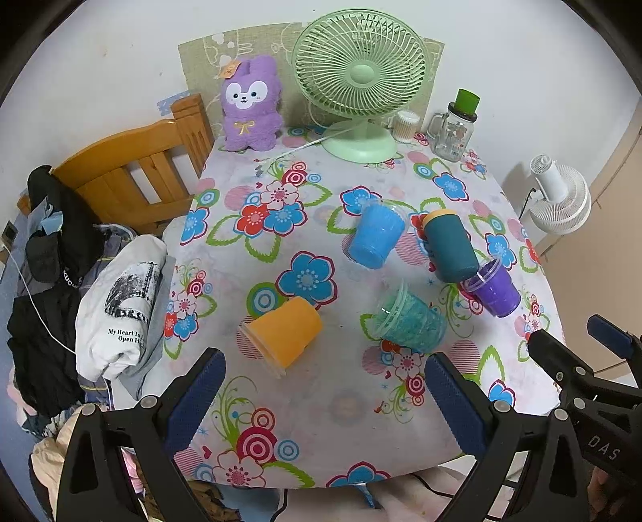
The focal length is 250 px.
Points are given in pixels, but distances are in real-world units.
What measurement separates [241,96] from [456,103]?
459mm

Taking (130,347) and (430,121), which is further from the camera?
(430,121)

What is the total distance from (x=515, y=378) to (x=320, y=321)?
32.3cm

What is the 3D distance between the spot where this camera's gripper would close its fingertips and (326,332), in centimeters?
18.7

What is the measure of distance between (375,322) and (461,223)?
0.208m

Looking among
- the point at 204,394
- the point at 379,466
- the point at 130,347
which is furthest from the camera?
the point at 130,347

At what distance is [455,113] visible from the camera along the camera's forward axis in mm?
389

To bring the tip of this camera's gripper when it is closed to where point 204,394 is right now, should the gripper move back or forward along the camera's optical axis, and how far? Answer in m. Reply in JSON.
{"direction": "back", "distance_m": 0.045}

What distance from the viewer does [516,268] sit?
367 mm

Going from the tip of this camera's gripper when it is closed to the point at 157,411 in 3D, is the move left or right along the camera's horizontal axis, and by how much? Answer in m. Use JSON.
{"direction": "left", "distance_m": 0.055}

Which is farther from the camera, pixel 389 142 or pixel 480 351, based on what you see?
pixel 389 142

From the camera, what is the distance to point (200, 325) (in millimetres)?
312

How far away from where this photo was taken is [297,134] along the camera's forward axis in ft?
1.695

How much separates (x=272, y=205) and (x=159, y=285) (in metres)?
0.349

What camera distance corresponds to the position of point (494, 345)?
11.95 inches

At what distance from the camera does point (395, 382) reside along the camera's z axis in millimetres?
286

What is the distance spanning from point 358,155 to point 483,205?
29.0cm

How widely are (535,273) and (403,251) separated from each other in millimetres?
305

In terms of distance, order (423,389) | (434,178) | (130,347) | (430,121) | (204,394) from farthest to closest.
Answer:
1. (430,121)
2. (434,178)
3. (130,347)
4. (423,389)
5. (204,394)

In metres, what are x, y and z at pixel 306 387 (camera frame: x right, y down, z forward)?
(-0.020, 0.132, 0.282)

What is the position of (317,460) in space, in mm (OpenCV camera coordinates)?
(-7, 217, 240)

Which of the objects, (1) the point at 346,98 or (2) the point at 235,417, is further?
(1) the point at 346,98

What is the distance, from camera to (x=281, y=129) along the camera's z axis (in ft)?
1.730

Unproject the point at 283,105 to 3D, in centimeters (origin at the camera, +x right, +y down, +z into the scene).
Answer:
(-9.6, -41.9, 48.0)

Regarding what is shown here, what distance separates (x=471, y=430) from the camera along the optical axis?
63mm

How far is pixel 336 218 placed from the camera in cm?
39.9

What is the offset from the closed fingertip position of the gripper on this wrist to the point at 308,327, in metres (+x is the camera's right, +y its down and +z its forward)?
(-0.017, 0.019, 0.146)
